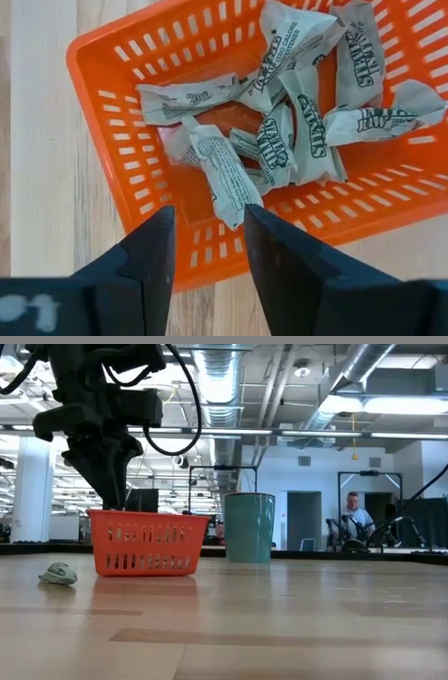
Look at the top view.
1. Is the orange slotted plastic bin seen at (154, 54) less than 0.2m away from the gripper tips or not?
Yes.
